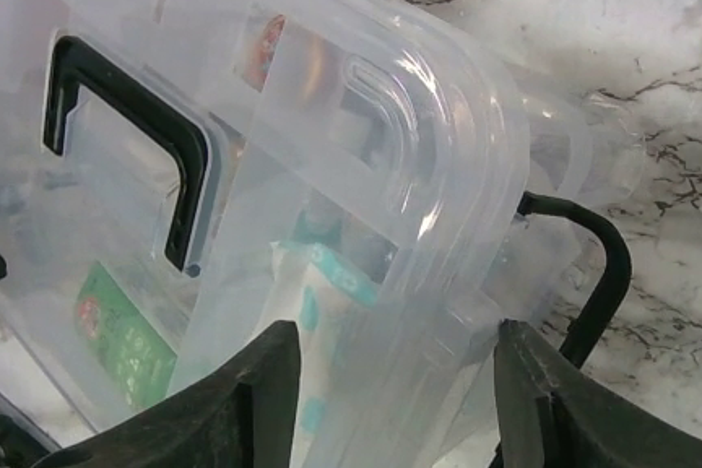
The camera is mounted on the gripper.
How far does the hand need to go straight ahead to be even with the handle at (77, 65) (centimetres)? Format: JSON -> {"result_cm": 8.4}
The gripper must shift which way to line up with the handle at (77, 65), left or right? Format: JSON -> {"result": "left"}
